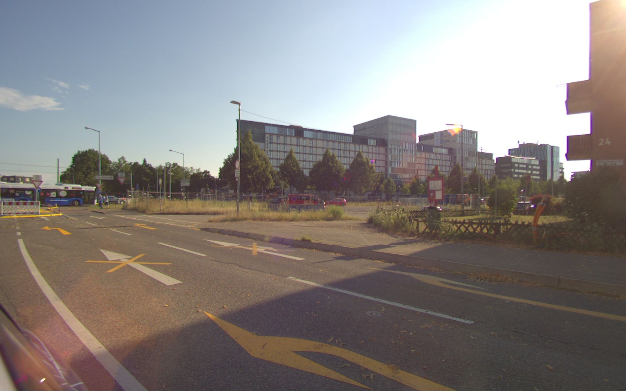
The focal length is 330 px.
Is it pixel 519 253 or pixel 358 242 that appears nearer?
pixel 519 253

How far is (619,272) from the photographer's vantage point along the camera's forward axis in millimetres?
5887

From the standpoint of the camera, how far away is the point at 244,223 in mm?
17430

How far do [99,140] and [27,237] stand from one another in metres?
35.3

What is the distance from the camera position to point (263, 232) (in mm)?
12381

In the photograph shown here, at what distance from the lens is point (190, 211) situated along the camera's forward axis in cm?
3036

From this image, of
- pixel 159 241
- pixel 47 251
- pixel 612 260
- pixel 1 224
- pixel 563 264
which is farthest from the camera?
pixel 1 224

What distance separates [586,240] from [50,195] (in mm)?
54127

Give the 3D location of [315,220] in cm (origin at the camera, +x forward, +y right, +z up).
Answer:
(2057, 44, -163)

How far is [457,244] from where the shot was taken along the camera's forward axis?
959cm

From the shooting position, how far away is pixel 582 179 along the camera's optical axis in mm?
13596

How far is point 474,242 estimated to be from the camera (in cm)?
972

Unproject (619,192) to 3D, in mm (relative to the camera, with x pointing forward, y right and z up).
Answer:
(12758, 12219, 80)

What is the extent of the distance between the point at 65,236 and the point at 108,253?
17.4 feet

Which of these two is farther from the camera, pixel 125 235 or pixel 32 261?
pixel 125 235

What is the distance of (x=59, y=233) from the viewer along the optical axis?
13.1m

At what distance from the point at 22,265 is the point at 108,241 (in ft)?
11.4

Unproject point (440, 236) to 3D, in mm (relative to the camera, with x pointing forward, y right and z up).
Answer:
(10536, 4287, -1319)

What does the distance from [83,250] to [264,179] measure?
189 ft

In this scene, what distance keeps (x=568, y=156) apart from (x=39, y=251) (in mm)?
23816

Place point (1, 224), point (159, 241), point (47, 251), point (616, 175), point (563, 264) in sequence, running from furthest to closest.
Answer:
point (1, 224)
point (616, 175)
point (159, 241)
point (47, 251)
point (563, 264)

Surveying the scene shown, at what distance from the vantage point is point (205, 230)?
1407 cm

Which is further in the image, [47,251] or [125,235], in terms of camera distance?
[125,235]
